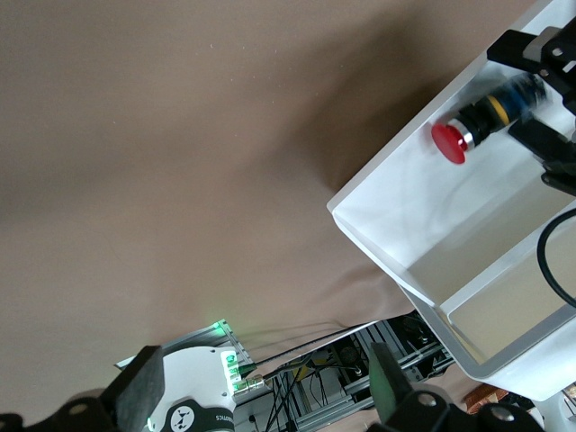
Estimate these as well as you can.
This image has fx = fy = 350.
[request] What gripper opening do I need for the red cap? In cm, please. Leave out the unit.
[reply] 2.2
[request] Compute the real length of the red cap. In cm, please. Leave out the unit.
[reply] 3.9
[request] What's the camera's distance to the red cap? In cm, please. Leave out the unit.
[reply] 28.9
